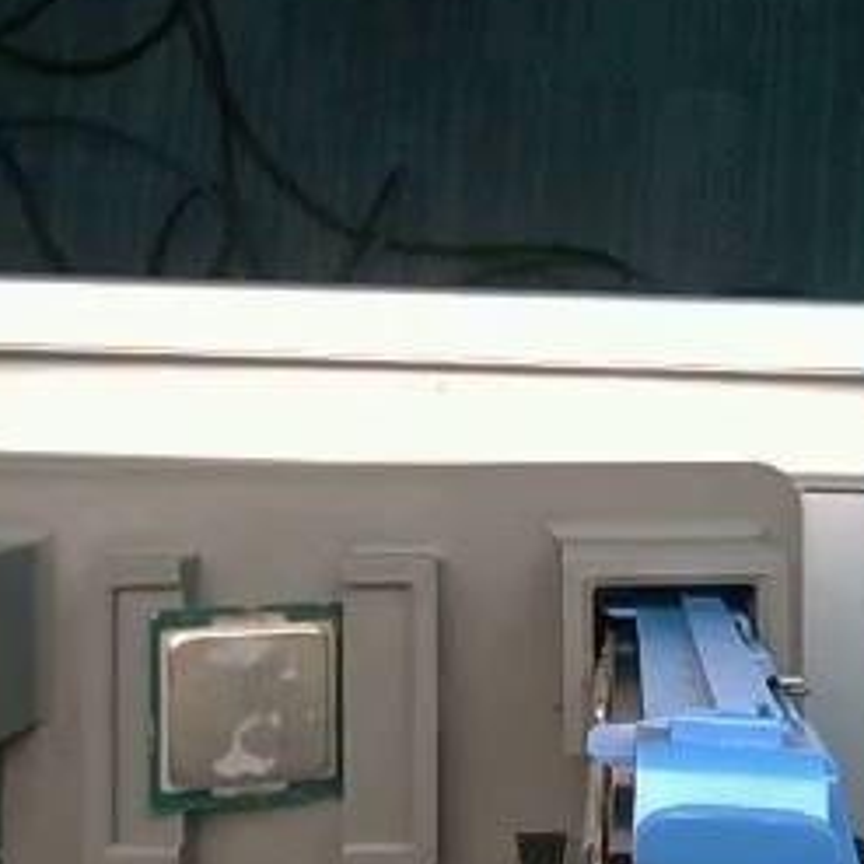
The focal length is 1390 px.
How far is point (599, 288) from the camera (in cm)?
110.3
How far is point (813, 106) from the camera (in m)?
1.120
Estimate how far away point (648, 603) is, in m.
0.232
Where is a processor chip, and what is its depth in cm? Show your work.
Pixel: (243, 673)
Opposite edges: (244, 610), (244, 806)
Size in pixels = 806 − 610 = 196 px
Actual size ≈ 3.6 cm
Distance = focal length × actual size ÷ size in pixels = 1390 × 3.6 ÷ 196 = 25.5 cm
